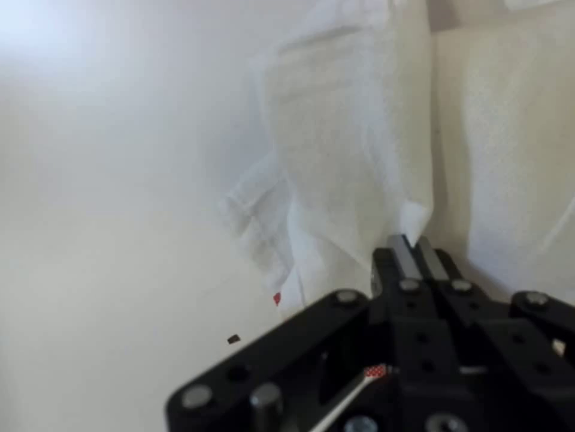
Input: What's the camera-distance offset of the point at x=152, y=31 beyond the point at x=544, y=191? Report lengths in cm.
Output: Around 8.2 centimeters.
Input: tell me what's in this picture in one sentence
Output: a black robot gripper is up against some thin whitish fabric over a plain pale surface, with a few bits of red pattern showing near the bottom.
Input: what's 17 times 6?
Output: it's 102
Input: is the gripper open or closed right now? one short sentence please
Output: the gripper's fingers look closed or very nearly closed.
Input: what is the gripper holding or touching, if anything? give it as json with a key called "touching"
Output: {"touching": "thin whitish fabric"}
